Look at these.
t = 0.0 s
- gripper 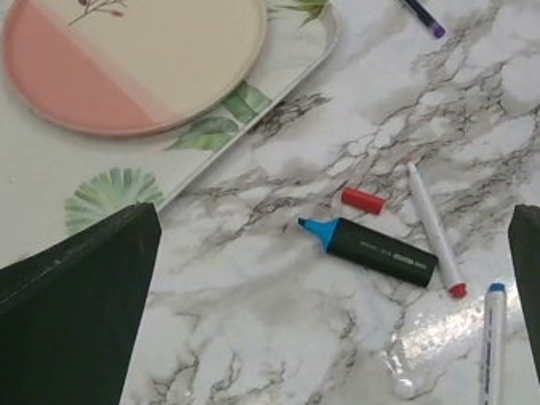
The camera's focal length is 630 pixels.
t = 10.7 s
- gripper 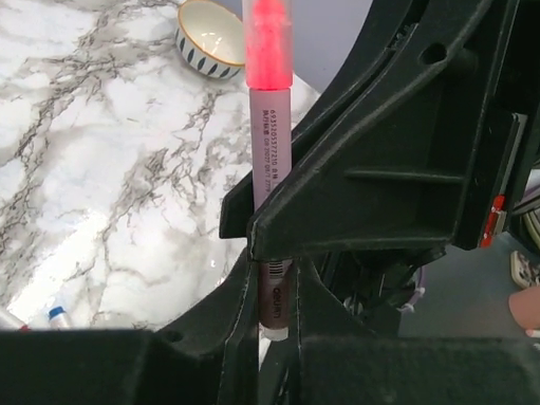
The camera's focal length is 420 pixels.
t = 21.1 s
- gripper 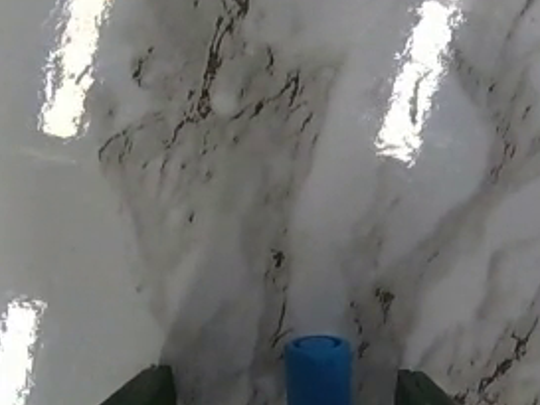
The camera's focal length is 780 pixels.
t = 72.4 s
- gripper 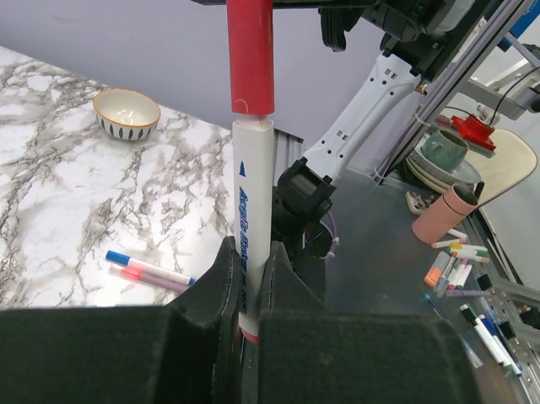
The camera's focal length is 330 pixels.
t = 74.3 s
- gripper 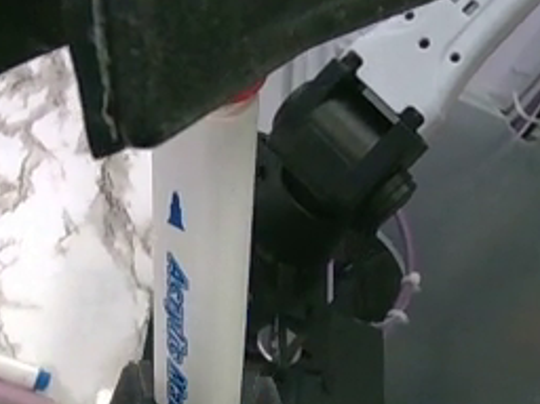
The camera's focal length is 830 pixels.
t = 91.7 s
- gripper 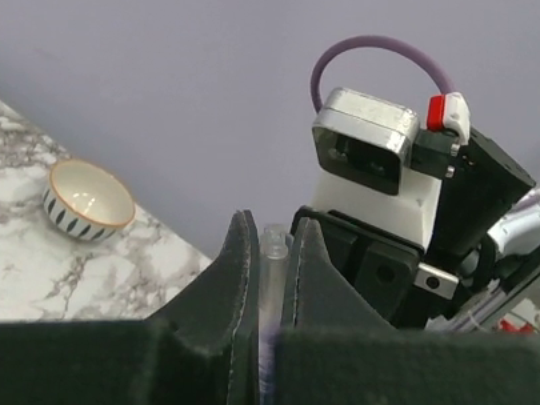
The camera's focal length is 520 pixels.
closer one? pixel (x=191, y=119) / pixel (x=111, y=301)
Pixel (x=111, y=301)

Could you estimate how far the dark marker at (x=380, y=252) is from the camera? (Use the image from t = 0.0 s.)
0.426 m

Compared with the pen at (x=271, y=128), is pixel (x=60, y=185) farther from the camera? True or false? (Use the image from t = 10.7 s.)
True

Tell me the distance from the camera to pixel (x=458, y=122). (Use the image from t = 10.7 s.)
0.137 m

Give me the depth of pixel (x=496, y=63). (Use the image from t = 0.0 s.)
0.497 m

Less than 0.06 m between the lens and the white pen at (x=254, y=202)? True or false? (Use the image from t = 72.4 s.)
False

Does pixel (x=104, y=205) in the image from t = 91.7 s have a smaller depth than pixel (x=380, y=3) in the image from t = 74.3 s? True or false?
False

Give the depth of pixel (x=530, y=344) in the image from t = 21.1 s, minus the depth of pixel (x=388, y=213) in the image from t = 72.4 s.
-0.617 m

